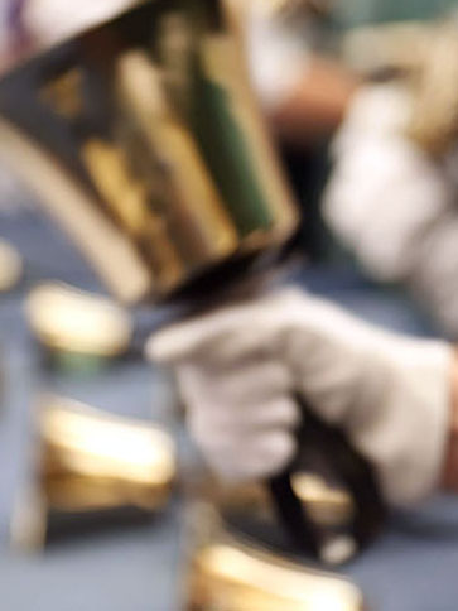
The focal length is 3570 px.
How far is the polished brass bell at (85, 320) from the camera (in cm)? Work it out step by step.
Edge pixels: (23, 306), (131, 339)
Real span ≈ 7.5 cm
Span in pixels = √((131 - 23)² + (339 - 306)²) = 113 px
Depth = focal length × real span / span in pixels = 3570 × 7.5 / 113 = 236.9 cm
